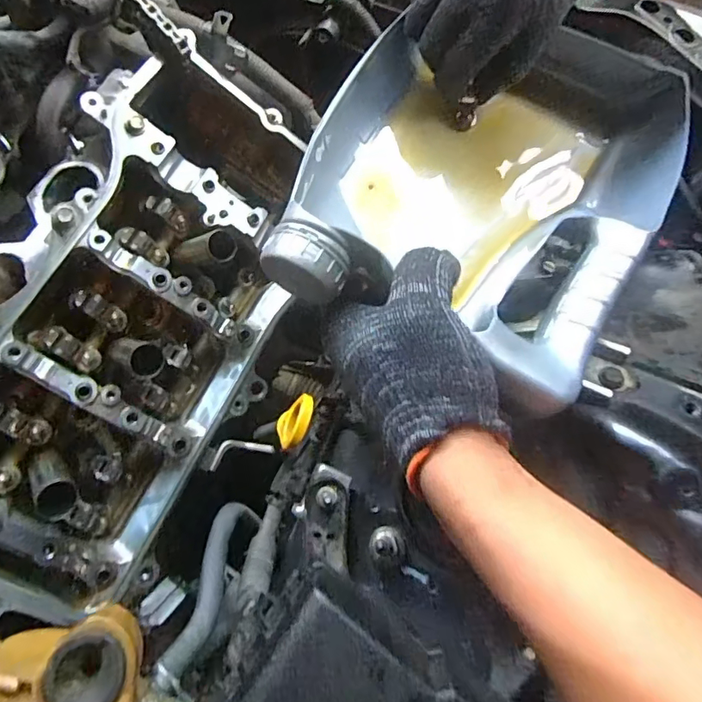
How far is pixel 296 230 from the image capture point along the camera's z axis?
270mm

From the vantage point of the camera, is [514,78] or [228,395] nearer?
[514,78]

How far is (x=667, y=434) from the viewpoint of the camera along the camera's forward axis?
0.318 meters

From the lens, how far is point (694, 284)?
1.699ft

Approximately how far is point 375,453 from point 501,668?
0.123 meters

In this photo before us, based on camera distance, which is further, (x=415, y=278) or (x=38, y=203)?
(x=38, y=203)

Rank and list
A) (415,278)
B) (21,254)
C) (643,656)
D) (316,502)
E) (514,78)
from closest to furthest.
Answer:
(643,656), (415,278), (316,502), (514,78), (21,254)

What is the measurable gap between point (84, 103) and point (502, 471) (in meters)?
0.401

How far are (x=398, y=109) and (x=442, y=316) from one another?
22.0cm

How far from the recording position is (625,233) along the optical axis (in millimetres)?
311

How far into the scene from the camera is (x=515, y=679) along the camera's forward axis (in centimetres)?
29.1

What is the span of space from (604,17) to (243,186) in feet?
1.356

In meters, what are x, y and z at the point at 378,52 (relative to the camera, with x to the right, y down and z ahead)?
(0.021, -0.228, 0.354)

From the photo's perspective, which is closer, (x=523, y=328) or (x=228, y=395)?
(x=523, y=328)

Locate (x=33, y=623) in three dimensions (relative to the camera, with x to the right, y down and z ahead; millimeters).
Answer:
(-223, 186, 357)

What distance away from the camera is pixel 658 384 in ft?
1.115

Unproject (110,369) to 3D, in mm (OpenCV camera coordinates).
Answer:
(-215, 15, 430)

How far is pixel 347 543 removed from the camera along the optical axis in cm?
32.7

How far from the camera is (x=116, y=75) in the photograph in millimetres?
375

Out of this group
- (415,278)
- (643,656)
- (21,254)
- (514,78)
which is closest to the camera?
(643,656)

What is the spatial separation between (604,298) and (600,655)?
17.0 cm

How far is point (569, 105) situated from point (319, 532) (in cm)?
37.6

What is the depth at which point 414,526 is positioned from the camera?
0.341 metres
